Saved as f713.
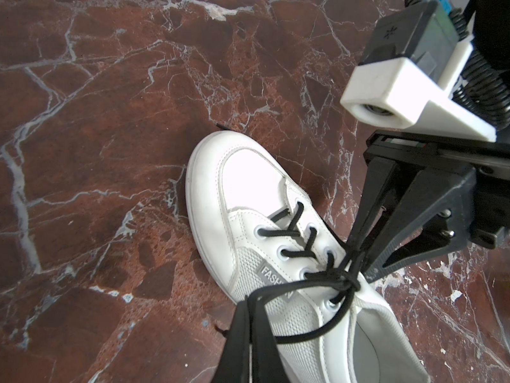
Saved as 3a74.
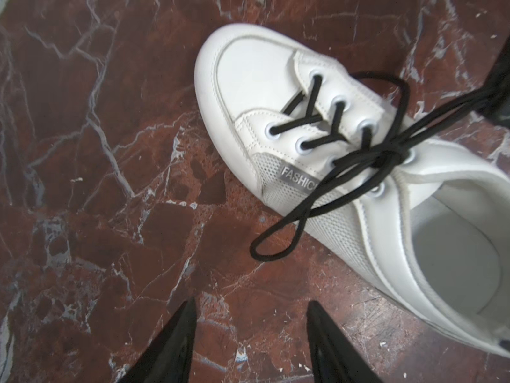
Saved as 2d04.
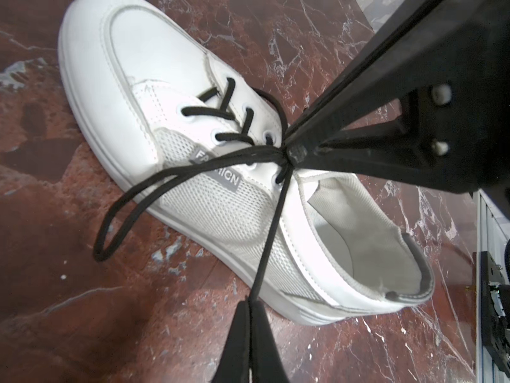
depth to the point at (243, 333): 74mm
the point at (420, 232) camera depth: 324mm
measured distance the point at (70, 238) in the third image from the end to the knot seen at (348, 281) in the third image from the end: 184mm
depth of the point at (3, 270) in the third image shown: 92mm
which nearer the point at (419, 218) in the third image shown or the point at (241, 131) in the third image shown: the point at (241, 131) in the third image shown
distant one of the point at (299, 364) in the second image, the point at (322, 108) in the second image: the point at (299, 364) in the second image
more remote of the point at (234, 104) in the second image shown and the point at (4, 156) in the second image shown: the point at (4, 156) in the second image shown
